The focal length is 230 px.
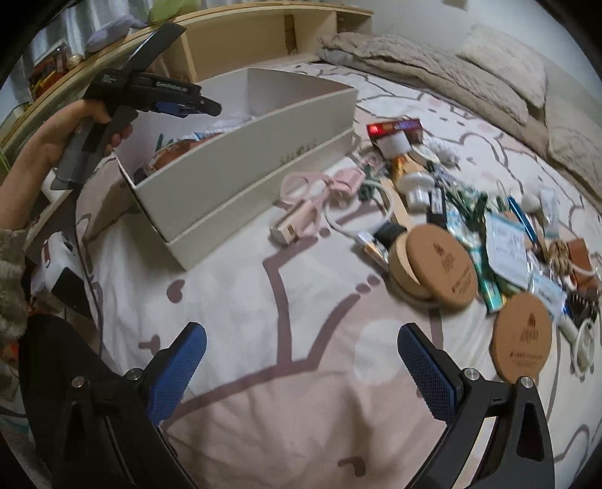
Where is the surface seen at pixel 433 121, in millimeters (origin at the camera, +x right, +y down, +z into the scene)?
(313, -330, 421)

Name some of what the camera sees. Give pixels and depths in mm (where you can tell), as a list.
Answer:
- white ring (583, 346)
- box (241, 158): 202 mm
- blanket (452, 60)

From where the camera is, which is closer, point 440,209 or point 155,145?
point 440,209

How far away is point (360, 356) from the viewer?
0.177 m

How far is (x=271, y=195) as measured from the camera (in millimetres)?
271

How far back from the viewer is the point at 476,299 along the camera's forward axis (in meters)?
0.190

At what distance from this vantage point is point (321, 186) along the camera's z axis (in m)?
0.271

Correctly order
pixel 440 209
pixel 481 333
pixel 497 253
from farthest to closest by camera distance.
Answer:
pixel 440 209 → pixel 497 253 → pixel 481 333

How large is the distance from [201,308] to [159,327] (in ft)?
0.168

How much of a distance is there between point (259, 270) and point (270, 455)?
0.564 feet

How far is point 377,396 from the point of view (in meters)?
0.154

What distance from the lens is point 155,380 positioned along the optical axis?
0.062 meters

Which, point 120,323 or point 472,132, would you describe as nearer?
point 120,323

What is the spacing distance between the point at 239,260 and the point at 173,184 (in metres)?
0.105

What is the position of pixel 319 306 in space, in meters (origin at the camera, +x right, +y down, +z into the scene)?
(0.015, 0.043, 0.205)

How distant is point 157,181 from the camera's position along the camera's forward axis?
148 mm

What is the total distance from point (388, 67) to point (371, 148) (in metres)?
0.574

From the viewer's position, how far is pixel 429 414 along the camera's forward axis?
137mm
